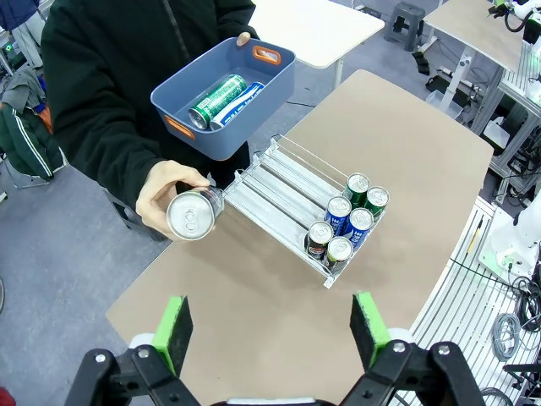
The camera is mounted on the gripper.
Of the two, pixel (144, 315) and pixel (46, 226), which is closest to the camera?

pixel (144, 315)

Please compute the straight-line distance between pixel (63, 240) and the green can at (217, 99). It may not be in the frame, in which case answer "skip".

approx. 181.1 centimetres

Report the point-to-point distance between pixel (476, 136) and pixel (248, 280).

approx. 91.3 centimetres

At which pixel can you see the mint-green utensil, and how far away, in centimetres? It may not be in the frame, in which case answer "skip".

skip

